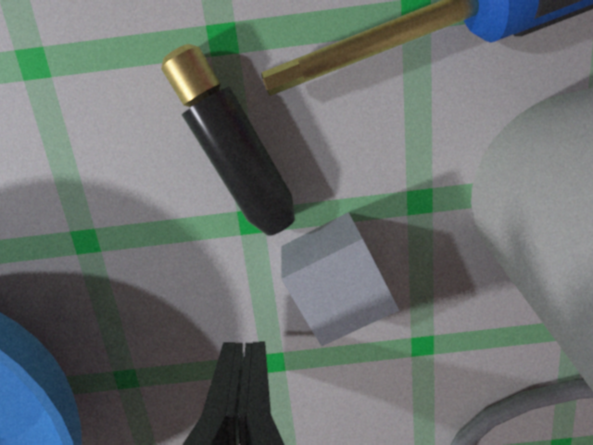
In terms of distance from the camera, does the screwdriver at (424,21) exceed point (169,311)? No
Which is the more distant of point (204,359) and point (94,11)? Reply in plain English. The more distant is point (204,359).
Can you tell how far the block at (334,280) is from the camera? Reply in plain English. Maybe 0.111 m.
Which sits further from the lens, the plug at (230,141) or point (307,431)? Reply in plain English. Point (307,431) is further away.
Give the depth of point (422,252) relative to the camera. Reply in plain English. 0.136 m or so.
